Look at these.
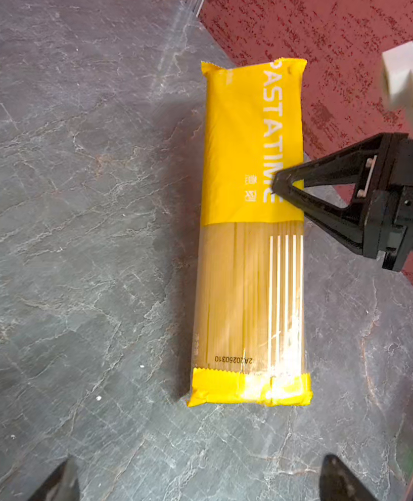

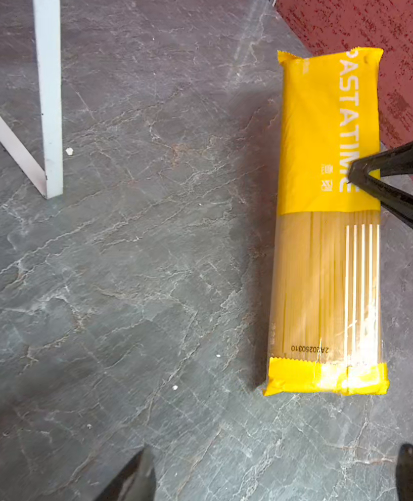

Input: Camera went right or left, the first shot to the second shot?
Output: left
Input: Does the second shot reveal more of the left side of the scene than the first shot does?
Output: yes
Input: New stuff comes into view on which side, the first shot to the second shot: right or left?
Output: left
